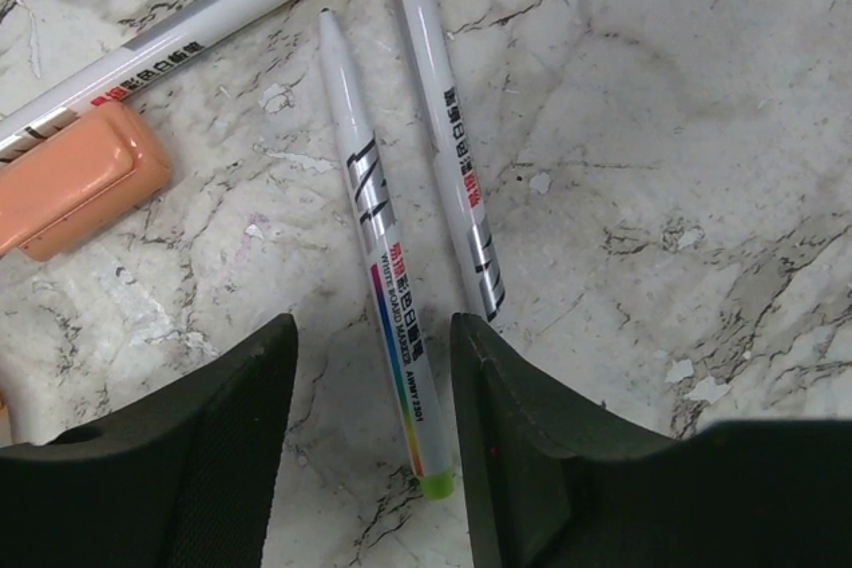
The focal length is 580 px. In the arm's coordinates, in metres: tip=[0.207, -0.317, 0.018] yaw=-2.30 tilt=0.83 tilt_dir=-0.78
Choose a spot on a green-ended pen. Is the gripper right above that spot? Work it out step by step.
Green-ended pen: at (377, 261)
Spot straight below the gripper: (372, 325)
Gap right in the picture ~ 0.002 m
Gap up in the picture ~ 0.017 m
Picture right, in the arm's axes = (cos(yaw), sin(yaw)) = (cos(-2.30), sin(-2.30)) = (-0.666, -0.746)
Picture up, in the arm's axes = (-sin(yaw), cos(yaw)) = (0.746, -0.666)
Move = gap right * picture right + gap up * picture up = 0.002 * (-0.666, -0.746) + 0.017 * (0.746, -0.666) = (0.011, -0.013) m
New position = tip + move = (0.207, -0.317) + (0.011, -0.013) = (0.218, -0.330) m
Distance to move = sqrt(0.011**2 + (-0.013)**2) = 0.017 m
Lined up (within 0.02 m)? 0.017 < 0.02, so yes
